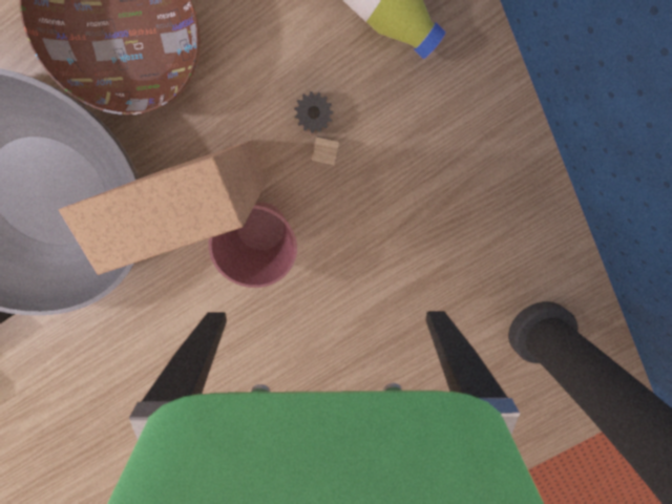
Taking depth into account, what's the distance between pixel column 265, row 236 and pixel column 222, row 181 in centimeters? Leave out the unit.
21.2
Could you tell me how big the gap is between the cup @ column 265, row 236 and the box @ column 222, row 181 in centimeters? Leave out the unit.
0.6
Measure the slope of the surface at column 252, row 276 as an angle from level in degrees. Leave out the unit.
80
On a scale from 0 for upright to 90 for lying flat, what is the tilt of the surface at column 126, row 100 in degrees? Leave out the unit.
38
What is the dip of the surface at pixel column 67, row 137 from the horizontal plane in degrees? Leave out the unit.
25
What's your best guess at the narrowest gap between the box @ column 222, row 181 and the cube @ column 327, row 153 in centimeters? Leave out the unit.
5.5
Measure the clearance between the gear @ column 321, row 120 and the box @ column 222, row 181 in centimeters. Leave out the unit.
5.2
